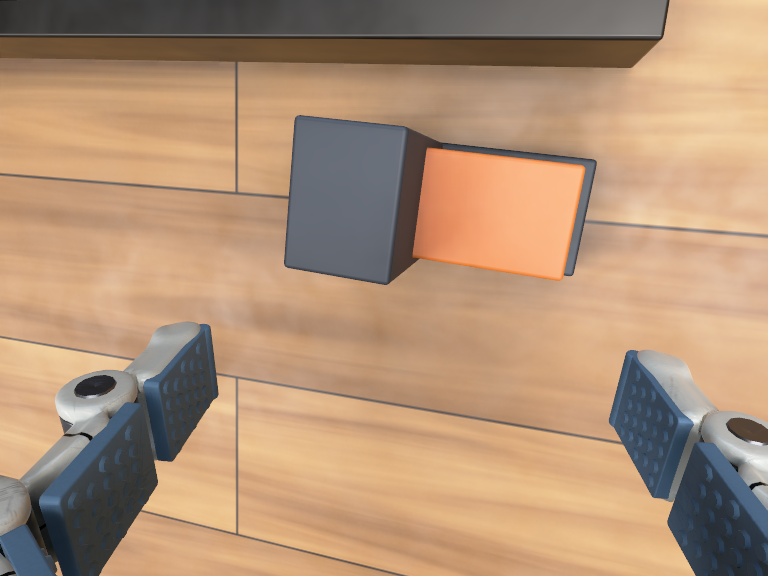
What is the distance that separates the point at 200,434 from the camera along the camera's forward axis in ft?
1.27

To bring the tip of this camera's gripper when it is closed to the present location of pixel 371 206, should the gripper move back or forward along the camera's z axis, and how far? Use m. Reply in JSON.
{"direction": "forward", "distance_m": 0.057}

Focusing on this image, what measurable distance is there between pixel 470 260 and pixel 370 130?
0.252ft

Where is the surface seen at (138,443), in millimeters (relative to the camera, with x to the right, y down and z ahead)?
(-49, 31, 103)

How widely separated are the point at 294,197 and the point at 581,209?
14.7cm

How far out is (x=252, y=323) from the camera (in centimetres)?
35.7

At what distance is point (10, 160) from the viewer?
14.94 inches

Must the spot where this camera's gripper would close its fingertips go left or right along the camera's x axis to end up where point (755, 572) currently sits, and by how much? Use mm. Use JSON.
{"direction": "right", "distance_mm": 50}

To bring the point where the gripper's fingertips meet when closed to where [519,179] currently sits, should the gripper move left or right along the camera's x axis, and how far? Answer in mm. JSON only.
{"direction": "right", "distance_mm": 51}

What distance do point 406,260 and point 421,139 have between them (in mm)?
51

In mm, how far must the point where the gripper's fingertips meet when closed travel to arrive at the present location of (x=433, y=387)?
201

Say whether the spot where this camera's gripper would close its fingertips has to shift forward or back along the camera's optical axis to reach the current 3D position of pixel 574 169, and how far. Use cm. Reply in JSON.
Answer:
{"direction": "forward", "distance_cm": 7.7}

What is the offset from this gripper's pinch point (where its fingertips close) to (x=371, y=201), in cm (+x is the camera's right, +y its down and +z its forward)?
(-1.2, -5.5, 5.7)

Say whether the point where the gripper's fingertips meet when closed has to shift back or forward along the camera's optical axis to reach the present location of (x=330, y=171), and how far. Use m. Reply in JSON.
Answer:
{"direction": "forward", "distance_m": 0.059}

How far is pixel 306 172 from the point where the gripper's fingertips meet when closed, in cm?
9.8

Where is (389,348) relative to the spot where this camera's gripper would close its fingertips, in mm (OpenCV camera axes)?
(-4, 17, 197)

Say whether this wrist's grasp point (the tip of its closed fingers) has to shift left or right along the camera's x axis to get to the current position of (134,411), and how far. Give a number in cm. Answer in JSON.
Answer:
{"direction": "left", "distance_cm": 5.7}

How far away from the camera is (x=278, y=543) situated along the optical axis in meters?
0.39

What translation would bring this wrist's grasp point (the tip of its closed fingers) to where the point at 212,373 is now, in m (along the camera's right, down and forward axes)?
(-0.053, 0.001, 0.000)

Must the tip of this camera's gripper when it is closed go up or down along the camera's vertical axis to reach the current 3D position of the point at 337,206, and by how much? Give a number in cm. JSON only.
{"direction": "up", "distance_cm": 5.3}
